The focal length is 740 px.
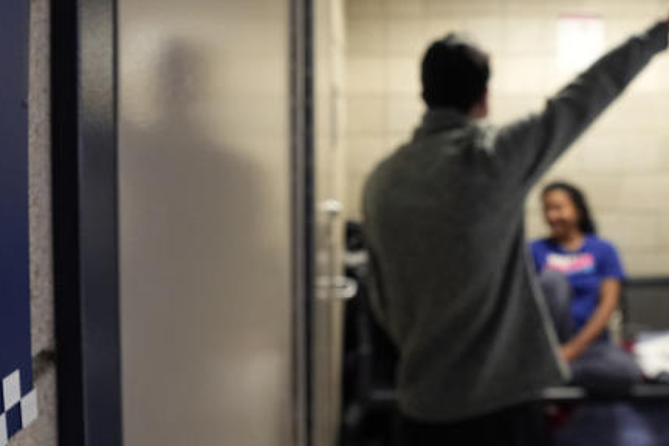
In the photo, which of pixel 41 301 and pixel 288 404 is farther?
pixel 288 404

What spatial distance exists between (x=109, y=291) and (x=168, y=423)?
6.1 inches

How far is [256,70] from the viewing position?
788 mm

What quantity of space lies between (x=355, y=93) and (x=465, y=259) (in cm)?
210

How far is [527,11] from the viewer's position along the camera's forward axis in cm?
343

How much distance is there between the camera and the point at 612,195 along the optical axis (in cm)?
350

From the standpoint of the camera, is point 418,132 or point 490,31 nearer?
point 418,132

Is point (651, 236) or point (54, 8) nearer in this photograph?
point (54, 8)

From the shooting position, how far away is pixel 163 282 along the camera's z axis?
46cm

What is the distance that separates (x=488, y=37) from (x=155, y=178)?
322 cm

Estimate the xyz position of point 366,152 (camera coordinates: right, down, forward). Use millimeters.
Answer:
(145, -339, 3475)

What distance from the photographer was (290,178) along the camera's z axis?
118 cm

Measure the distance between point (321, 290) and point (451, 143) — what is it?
46 centimetres

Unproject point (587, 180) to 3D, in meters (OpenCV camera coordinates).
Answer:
(1.17, -0.21, 3.49)

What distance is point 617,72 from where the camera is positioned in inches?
58.9

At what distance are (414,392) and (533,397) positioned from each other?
250mm

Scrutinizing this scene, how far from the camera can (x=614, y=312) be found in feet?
9.96

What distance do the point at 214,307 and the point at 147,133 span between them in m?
0.22

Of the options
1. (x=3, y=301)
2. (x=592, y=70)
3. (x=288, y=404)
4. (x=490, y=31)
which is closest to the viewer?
(x=3, y=301)

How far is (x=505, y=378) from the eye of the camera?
1.55 m

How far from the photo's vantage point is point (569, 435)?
2.79 m

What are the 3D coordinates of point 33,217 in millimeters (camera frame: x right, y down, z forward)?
(-125, -3, 301)

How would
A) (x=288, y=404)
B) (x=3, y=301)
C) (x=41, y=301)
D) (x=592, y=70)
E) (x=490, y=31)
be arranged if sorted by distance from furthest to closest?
(x=490, y=31), (x=592, y=70), (x=288, y=404), (x=41, y=301), (x=3, y=301)
